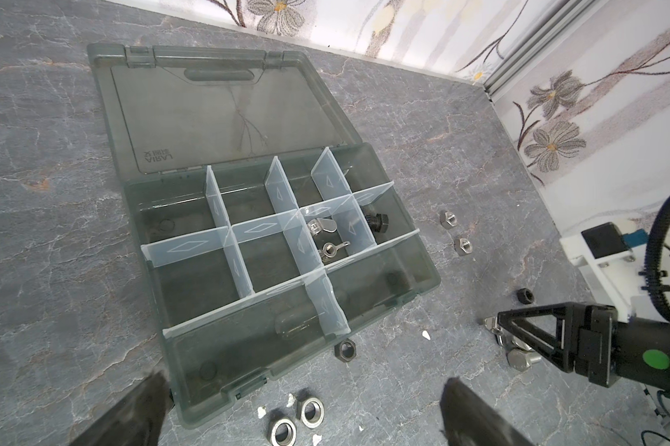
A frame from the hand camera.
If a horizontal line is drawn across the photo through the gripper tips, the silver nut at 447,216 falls above it.
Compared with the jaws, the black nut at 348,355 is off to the right.
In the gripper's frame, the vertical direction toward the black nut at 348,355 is down.
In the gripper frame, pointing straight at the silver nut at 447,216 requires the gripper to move down.
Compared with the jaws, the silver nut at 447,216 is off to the right.
